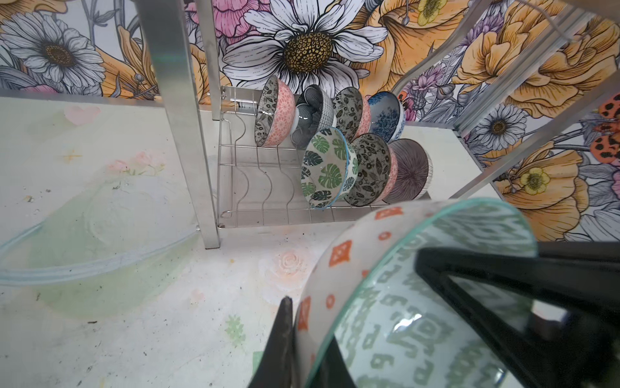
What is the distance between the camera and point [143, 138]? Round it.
16 inches
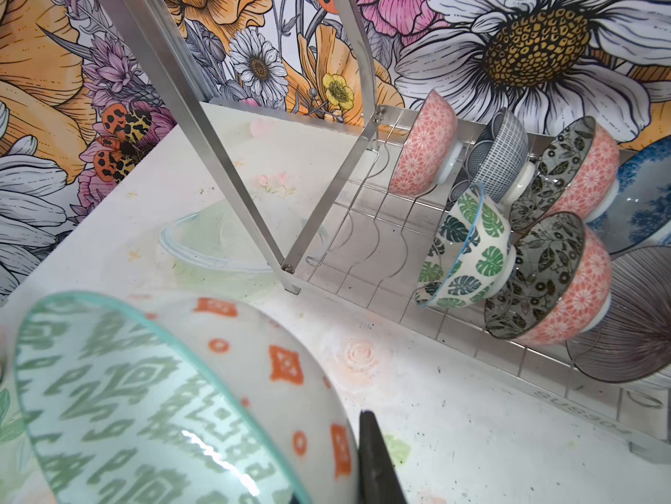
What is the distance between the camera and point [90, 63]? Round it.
20 inches
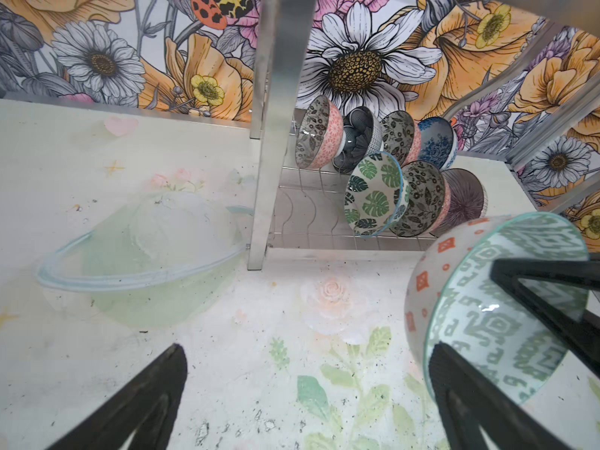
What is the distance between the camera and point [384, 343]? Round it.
14 inches
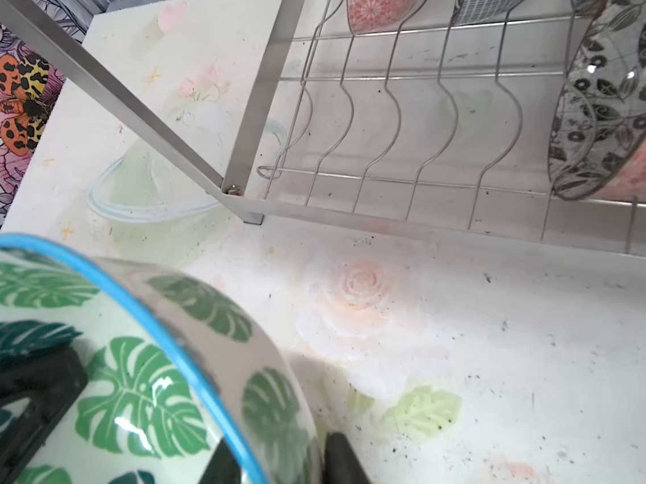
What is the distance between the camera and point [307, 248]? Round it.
13 inches
